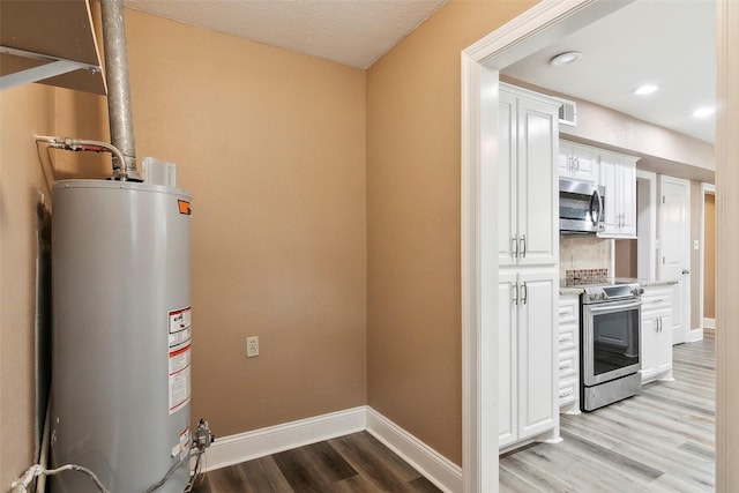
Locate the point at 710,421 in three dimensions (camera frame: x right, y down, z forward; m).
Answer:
(2.44, 1.26, 2.73)

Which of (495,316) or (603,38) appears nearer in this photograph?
(495,316)

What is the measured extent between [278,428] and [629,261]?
15.2 ft

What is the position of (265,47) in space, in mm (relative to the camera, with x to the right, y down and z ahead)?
(-633, -1204, 2307)

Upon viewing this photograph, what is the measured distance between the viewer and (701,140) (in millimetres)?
4379

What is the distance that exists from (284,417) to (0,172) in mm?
1897

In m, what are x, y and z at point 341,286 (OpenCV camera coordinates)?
(-0.19, 0.27, 2.57)

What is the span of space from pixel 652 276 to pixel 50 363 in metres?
5.58

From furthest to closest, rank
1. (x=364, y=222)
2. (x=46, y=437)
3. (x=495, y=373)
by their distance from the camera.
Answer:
1. (x=364, y=222)
2. (x=495, y=373)
3. (x=46, y=437)

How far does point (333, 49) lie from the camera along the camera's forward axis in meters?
2.37

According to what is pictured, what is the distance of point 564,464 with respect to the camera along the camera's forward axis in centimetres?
220

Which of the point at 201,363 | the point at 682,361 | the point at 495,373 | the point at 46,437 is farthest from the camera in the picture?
the point at 682,361

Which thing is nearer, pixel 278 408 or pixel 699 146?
pixel 278 408

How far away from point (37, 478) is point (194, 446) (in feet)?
1.73

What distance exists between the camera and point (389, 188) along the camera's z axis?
2.39m

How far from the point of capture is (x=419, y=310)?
2.14 m

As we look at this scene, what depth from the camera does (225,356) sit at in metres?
2.18

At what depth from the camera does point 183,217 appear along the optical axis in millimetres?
1479

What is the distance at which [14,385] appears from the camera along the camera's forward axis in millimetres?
1123

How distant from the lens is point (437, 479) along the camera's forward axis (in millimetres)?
1979

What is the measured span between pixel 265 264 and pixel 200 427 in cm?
95

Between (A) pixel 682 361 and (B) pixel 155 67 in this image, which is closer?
(B) pixel 155 67

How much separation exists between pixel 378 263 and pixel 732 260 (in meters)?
1.79
